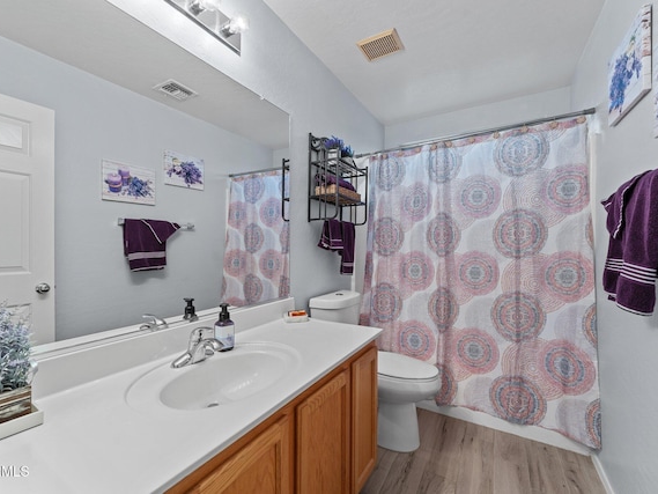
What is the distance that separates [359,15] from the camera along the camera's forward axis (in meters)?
1.65

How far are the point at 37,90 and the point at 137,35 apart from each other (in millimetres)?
397

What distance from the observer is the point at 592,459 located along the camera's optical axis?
170cm

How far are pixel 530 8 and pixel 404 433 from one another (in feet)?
7.65

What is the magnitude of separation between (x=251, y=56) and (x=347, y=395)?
60.8 inches

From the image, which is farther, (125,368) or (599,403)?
(599,403)

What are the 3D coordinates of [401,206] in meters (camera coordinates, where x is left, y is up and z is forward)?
(-0.50, 0.28, 2.17)

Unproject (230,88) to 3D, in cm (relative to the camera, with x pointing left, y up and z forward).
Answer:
(43, 68, 131)

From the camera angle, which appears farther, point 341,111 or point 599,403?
point 341,111

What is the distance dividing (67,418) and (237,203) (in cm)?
89

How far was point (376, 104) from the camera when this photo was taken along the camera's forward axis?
2.62m

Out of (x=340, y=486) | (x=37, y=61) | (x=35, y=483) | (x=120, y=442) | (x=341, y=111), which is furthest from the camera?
(x=341, y=111)

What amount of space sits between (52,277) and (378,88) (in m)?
2.30

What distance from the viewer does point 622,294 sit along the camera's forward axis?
0.97m

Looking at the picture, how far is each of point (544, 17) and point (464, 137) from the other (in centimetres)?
67

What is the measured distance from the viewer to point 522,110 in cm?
256

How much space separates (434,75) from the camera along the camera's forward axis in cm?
221

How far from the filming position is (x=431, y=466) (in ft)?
5.33

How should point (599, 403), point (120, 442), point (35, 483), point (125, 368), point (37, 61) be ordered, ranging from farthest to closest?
point (599, 403)
point (125, 368)
point (37, 61)
point (120, 442)
point (35, 483)

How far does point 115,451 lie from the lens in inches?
21.5

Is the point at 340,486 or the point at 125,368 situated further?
the point at 340,486

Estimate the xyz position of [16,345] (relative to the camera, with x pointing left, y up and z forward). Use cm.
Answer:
(64, -20, 61)

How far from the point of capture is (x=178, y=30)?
3.67ft
